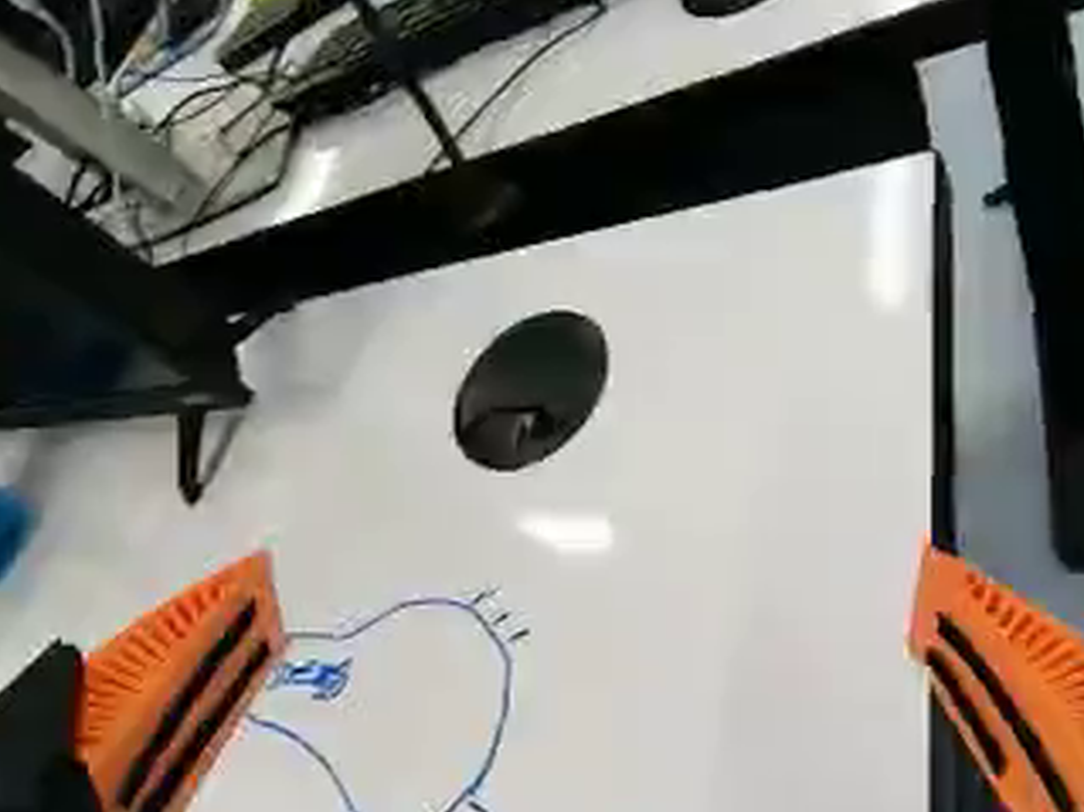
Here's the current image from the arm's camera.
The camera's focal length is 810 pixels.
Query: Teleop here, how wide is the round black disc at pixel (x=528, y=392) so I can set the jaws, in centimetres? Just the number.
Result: 9
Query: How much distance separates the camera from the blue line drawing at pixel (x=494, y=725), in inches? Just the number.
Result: 12
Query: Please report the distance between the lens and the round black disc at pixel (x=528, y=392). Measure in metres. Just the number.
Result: 0.39
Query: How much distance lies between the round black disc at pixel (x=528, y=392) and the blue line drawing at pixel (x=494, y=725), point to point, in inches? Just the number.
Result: 6
